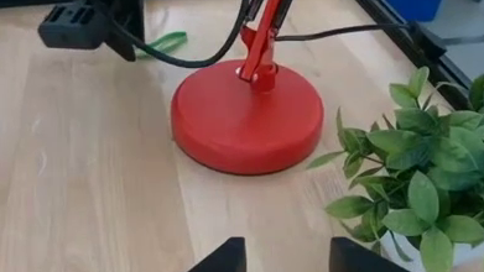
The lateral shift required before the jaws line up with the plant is 0.093 m right.
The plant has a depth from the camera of 0.192 m.
